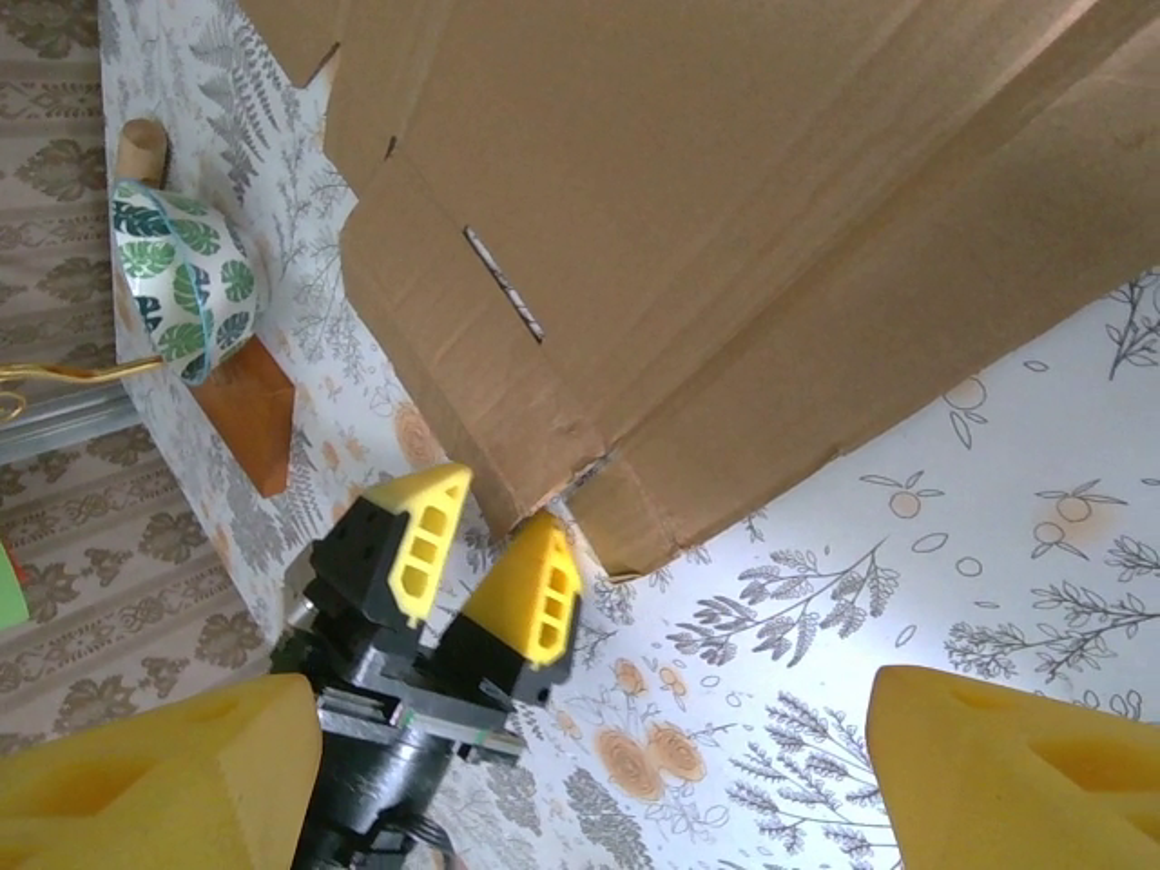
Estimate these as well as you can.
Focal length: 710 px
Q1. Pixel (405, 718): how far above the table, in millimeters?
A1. 100

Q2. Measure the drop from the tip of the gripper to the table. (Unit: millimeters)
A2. 133

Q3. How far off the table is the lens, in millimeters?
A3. 182

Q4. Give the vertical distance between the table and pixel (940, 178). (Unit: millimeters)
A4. 0

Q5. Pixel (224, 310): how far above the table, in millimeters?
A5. 40

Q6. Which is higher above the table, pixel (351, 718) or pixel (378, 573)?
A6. pixel (351, 718)

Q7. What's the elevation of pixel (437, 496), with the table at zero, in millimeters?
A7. 59

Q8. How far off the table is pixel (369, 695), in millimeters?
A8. 107

